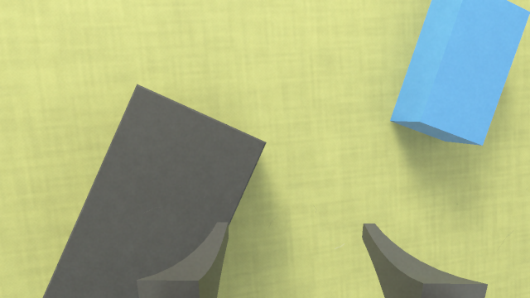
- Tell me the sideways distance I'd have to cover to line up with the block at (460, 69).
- 9.7 centimetres to the right
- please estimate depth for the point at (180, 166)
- 15.5 centimetres
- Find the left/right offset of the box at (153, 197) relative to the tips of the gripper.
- 6.6 centimetres to the left
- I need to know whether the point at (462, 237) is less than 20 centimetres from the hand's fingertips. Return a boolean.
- true
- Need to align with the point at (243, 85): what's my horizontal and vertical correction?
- 2.9 centimetres to the left, then 5.8 centimetres up
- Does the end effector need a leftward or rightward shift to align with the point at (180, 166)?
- left
